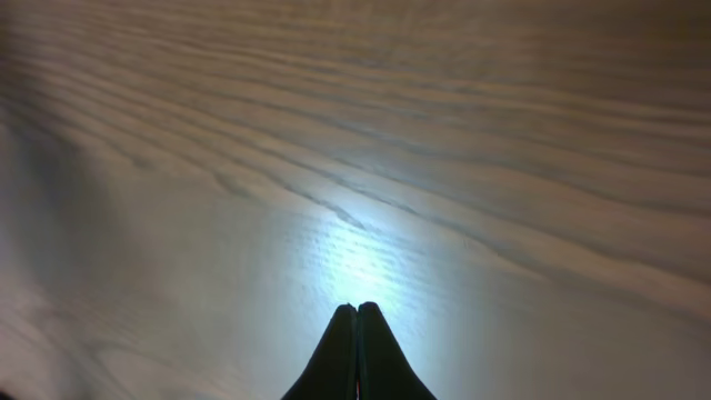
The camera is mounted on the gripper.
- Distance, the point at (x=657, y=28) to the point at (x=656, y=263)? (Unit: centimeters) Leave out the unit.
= 9.7
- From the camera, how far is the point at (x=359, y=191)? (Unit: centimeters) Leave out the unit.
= 20.3
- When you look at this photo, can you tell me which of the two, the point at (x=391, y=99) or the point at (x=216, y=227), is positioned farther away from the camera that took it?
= point at (x=216, y=227)
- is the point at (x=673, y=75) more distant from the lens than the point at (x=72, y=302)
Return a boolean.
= False
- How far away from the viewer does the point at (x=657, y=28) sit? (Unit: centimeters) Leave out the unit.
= 13.6
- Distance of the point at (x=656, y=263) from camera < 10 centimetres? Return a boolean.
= False
